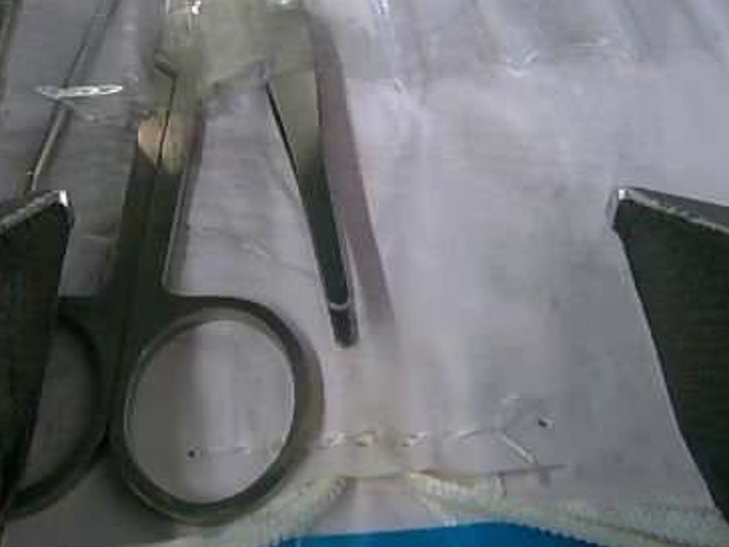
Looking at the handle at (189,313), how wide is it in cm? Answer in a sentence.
From the image, the width of the handle at (189,313) is estimated at 2 cm.
